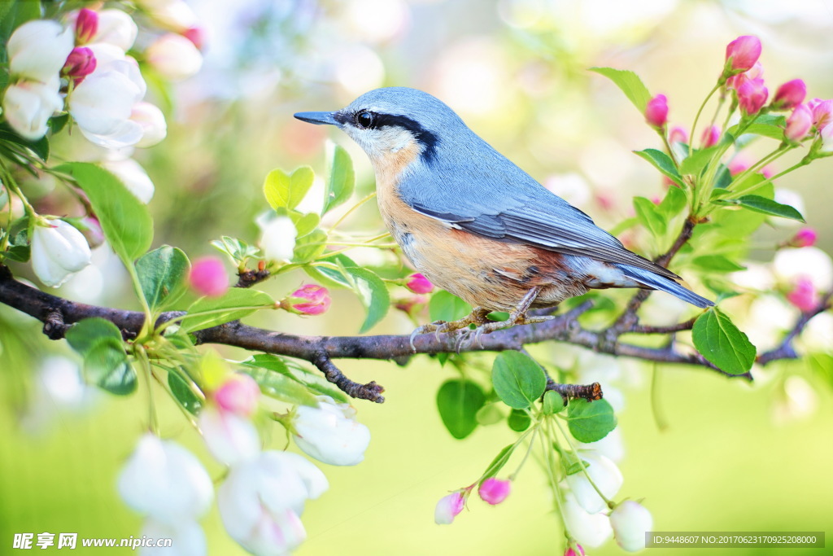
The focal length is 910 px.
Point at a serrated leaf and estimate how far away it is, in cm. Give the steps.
Position in the image: (114, 209)
Edges: (79, 163), (145, 251)
Apparent size = sqrt((145 - 79)**2 + (251 - 163)**2) = 110 px
Real size ~ 2.7 cm
Distance from the camera = focal length * real size / apparent size = 910 * 2.7 / 110 = 22.3 cm
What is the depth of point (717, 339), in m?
0.279
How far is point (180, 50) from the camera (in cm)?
28.1
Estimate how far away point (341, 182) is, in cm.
28.7
